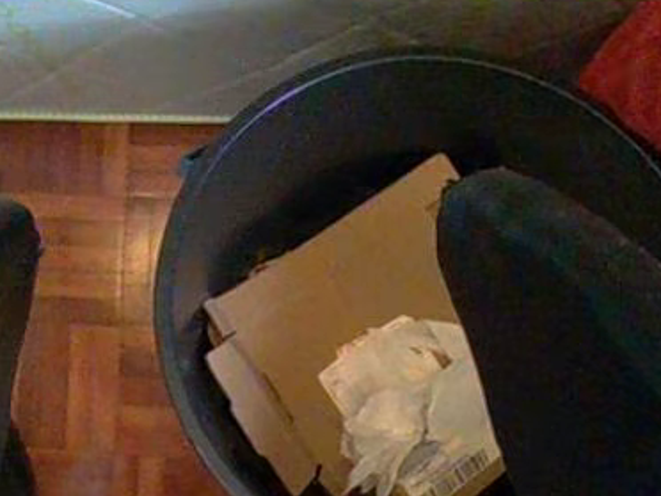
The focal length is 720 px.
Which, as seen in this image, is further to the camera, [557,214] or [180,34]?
[180,34]

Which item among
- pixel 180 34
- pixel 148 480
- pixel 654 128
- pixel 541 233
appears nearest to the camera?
pixel 541 233

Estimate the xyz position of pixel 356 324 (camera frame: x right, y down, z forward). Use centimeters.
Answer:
(1.6, 5.3, 49.8)

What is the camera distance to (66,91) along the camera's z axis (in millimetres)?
589

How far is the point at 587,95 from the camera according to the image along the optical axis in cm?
41.2

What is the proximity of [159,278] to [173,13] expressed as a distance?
16.7cm

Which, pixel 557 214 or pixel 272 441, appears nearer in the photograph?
pixel 557 214

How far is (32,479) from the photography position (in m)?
0.636

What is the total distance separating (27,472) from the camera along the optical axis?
632 millimetres

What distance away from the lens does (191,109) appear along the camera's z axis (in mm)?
636

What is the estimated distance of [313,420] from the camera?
1.586ft

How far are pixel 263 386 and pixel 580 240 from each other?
411 mm

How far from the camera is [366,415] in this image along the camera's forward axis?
1.611 feet

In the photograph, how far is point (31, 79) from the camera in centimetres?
56.0

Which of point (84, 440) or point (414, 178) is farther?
point (84, 440)

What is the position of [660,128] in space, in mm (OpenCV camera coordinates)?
(161, -58, 385)

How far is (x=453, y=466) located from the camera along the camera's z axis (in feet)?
1.564

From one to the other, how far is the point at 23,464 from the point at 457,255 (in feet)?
2.116

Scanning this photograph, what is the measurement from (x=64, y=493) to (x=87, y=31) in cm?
42.0

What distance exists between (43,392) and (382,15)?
17.84 inches

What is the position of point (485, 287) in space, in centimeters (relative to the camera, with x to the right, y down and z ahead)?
(1.9, 0.5, 9.3)

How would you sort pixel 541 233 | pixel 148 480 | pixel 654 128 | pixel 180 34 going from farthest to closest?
pixel 148 480, pixel 180 34, pixel 654 128, pixel 541 233

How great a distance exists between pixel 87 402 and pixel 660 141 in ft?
1.670
